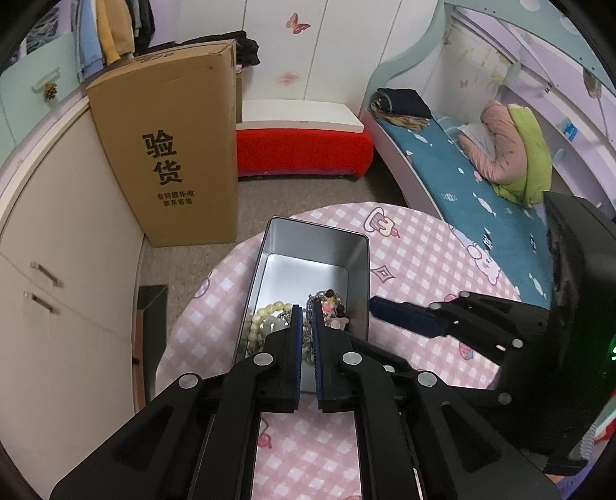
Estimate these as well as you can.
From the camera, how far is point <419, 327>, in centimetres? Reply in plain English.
The estimated depth of point <419, 327> from the camera is 13.7 centimetres.
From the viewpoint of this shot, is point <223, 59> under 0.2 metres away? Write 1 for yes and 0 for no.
0
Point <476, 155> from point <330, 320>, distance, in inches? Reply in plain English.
The distance of point <476, 155> from point <330, 320> is about 59.0 inches.
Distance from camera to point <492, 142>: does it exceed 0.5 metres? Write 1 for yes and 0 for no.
1
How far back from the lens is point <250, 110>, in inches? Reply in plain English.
The camera is separated from point <250, 110> by 41.1 inches.
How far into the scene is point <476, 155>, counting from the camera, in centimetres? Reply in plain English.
Looking through the camera, point <476, 155> is about 107.7 centimetres away.
